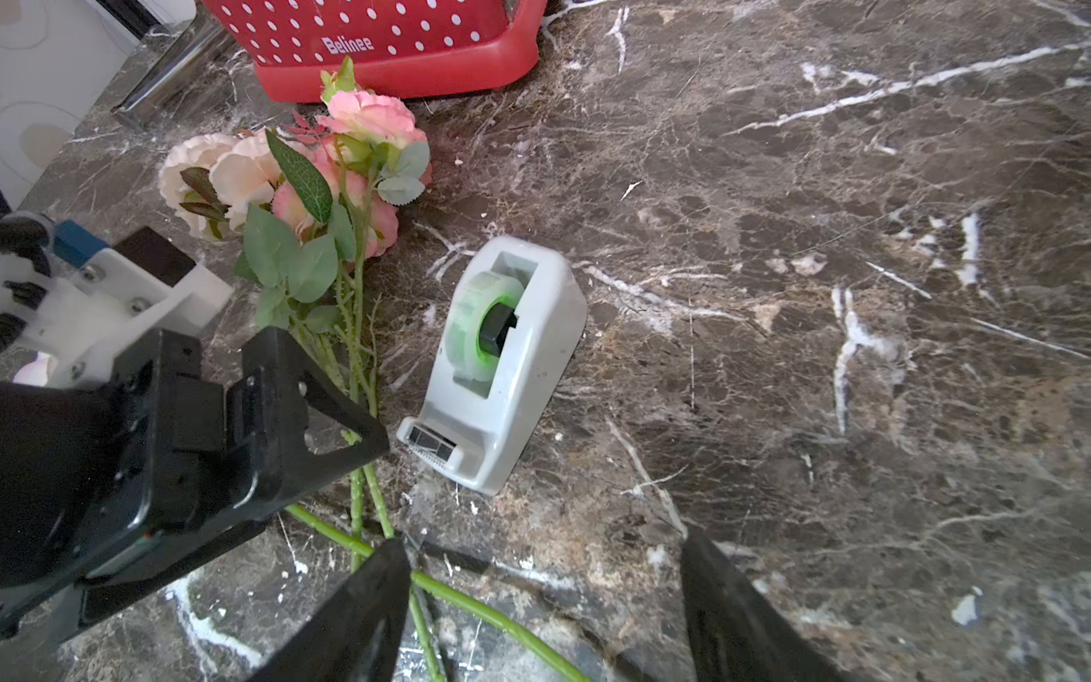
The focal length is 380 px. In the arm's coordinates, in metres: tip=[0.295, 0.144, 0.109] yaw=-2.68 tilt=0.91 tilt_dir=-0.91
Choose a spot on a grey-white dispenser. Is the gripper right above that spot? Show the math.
Grey-white dispenser: at (502, 360)
Where the gripper would land: (595, 541)
Gap right in the picture ~ -0.035 m
Gap up in the picture ~ 0.073 m
Picture right, in the arm's axes = (cos(yaw), sin(yaw)) = (cos(-2.68), sin(-2.68)) = (-0.895, -0.445)
Picture up, in the arm's axes = (-sin(yaw), cos(yaw)) = (0.445, -0.895)
Move = gap right * picture right + gap up * picture up = -0.035 * (-0.895, -0.445) + 0.073 * (0.445, -0.895) = (0.064, -0.050) m
Goal = tip + move = (0.295, 0.144) + (0.064, -0.050) = (0.359, 0.094) m
Length of the move = sqrt(0.064**2 + (-0.050)**2) = 0.081 m
Lined up (within 0.02 m)? 0.081 >= 0.02, so no
